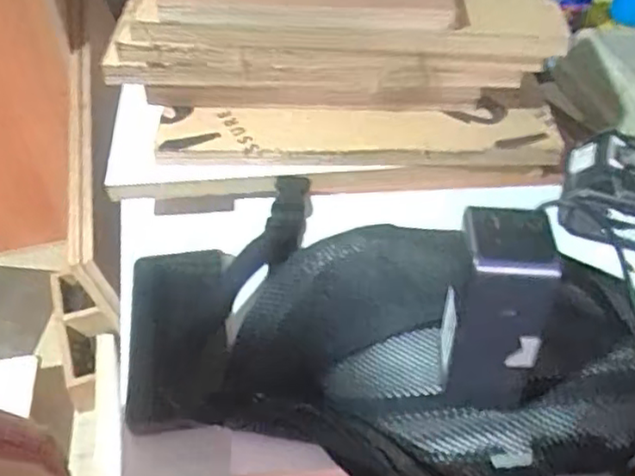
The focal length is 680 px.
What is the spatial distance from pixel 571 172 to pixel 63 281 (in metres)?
1.510

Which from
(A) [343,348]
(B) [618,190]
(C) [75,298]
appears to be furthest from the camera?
(C) [75,298]

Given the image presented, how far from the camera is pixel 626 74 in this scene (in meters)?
0.739

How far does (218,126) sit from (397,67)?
6.92 inches

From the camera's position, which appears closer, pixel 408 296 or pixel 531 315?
pixel 531 315

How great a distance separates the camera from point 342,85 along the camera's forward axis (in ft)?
2.054

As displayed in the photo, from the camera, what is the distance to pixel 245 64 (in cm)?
60.9

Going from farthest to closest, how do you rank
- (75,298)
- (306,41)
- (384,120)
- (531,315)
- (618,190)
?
(75,298), (384,120), (306,41), (618,190), (531,315)

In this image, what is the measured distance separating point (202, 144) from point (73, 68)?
1.020m

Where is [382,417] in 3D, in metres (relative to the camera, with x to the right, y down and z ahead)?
(0.042, 0.115, 0.435)

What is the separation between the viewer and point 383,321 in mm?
479

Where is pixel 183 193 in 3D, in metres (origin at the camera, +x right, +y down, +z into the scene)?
(-0.126, -0.042, 0.635)

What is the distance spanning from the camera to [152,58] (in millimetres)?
615

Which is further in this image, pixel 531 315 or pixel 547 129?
pixel 547 129

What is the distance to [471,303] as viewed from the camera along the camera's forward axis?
14.89 inches

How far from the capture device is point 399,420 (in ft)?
1.422

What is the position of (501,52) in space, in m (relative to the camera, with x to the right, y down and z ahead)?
(0.165, -0.166, 0.602)

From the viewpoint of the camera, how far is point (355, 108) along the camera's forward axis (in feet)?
2.157

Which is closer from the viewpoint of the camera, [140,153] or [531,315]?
[531,315]

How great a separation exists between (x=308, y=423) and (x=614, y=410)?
0.207m

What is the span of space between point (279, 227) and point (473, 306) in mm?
223

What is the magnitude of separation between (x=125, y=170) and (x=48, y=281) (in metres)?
1.313

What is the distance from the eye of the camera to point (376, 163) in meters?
0.627
